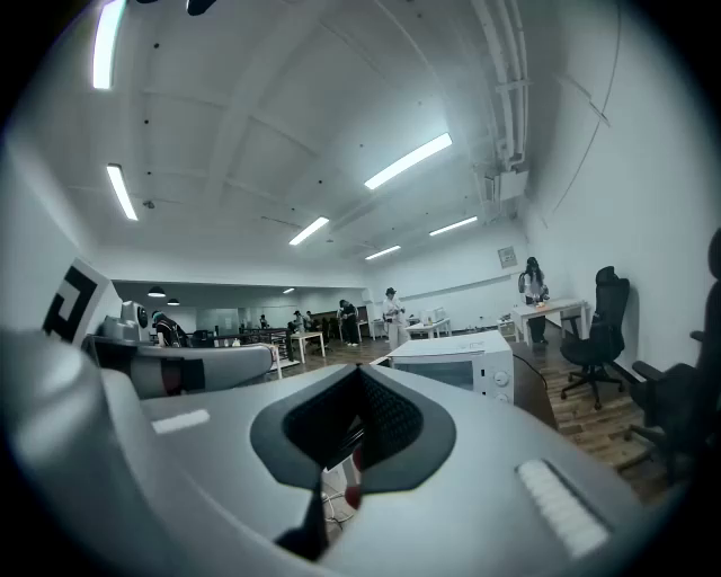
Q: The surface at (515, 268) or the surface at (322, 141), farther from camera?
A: the surface at (515, 268)
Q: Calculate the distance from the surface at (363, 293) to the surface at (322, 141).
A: 5.78 m
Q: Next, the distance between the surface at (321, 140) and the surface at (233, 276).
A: 3.34 m
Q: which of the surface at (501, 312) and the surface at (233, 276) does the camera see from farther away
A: the surface at (501, 312)
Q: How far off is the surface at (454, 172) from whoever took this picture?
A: 2.70 m
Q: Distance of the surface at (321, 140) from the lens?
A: 2.05 m
